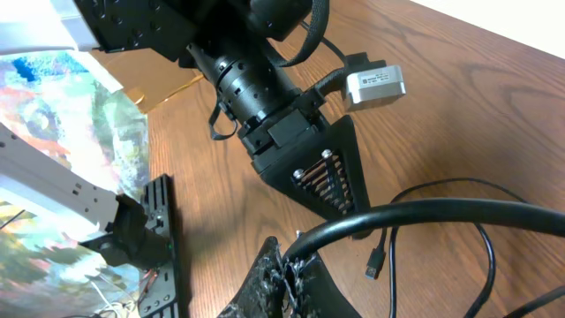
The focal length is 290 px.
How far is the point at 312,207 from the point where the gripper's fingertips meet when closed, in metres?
0.104

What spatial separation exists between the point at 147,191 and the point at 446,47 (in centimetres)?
71.0

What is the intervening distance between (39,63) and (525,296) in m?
1.086

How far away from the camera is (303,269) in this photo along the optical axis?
0.239 ft

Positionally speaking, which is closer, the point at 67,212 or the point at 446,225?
the point at 67,212

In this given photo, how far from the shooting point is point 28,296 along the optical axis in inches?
51.03

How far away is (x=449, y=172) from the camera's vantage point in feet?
1.398

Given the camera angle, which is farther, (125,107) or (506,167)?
(125,107)

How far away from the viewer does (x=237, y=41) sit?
0.215 m

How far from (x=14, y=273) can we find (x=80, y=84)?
946 millimetres

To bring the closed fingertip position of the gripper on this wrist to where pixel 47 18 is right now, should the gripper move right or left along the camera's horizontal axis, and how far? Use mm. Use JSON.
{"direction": "left", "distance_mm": 139}

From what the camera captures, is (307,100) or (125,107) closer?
(307,100)

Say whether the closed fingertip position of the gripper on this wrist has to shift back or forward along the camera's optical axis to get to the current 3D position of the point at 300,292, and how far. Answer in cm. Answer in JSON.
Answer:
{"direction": "back", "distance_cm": 3.1}

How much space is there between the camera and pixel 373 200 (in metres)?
0.446

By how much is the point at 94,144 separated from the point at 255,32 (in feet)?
3.123

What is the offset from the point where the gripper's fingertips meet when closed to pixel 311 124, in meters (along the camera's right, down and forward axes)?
(0.021, -0.057, 0.098)

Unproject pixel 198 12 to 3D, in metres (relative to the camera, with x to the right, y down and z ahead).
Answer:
(-0.055, -0.097, 0.190)

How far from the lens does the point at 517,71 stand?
1.579 ft

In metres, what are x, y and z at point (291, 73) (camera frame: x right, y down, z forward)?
(0.030, -0.214, 0.731)

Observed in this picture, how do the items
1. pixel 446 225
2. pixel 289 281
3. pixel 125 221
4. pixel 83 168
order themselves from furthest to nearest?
1. pixel 83 168
2. pixel 125 221
3. pixel 446 225
4. pixel 289 281

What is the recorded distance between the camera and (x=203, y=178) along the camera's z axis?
62.9 cm

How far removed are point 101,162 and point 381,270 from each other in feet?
3.243

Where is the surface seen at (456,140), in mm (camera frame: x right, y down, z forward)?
(281, -27, 451)

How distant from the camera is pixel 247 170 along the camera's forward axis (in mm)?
591

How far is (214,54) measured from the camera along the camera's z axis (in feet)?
0.703

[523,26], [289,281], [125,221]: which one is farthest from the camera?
[523,26]

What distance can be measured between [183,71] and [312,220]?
2.159 ft
